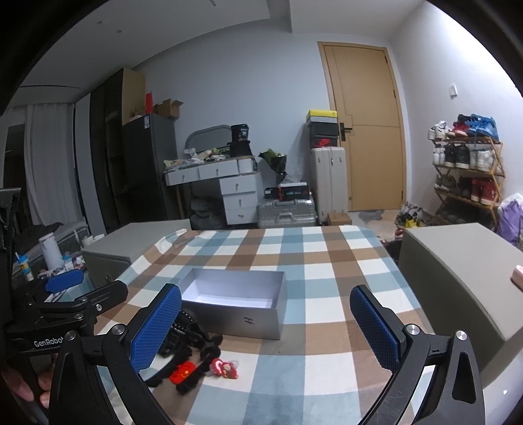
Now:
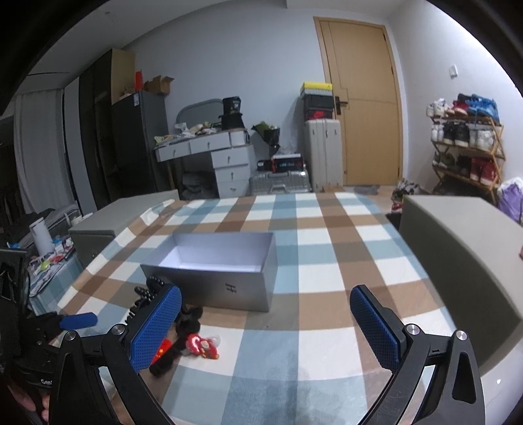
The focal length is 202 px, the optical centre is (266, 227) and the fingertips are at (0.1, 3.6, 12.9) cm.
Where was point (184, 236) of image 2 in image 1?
[202, 270]
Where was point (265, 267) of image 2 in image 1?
[278, 304]
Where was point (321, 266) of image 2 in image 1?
[325, 299]
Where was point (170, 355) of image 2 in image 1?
[196, 376]
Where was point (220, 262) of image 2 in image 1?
[236, 296]
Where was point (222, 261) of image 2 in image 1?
[238, 295]
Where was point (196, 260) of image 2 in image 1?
[214, 293]
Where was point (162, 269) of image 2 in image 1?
[185, 302]
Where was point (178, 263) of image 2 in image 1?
[197, 295]
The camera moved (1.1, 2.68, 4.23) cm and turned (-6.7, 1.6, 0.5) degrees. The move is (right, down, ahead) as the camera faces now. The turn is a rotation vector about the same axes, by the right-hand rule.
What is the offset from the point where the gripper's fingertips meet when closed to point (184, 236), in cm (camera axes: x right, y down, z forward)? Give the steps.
In image 1: (202, 270)
Lens distortion: too large to triangulate
Estimated depth: about 32.2 cm
Right of the camera: about -13.9 cm
Down from the camera: about 1.5 cm
From the fingertips = (right, down, depth) - fingertips = (-13.9, 1.5, 32.2) - (0.1, 3.6, 12.9) = (-14.0, -2.1, 19.3) cm
Is that point where the fingertips would close? no
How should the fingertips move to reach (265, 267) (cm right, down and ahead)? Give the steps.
In image 1: (278, 304)
Lens distortion: too large to triangulate
Estimated depth: about 22.4 cm
Right of the camera: about -0.1 cm
Down from the camera: about 4.6 cm
From the fingertips = (right, down, depth) - fingertips = (-0.1, 4.6, 22.4) - (0.1, 3.6, 12.9) = (-0.2, 1.0, 9.5) cm
Is that point where the fingertips would close? no
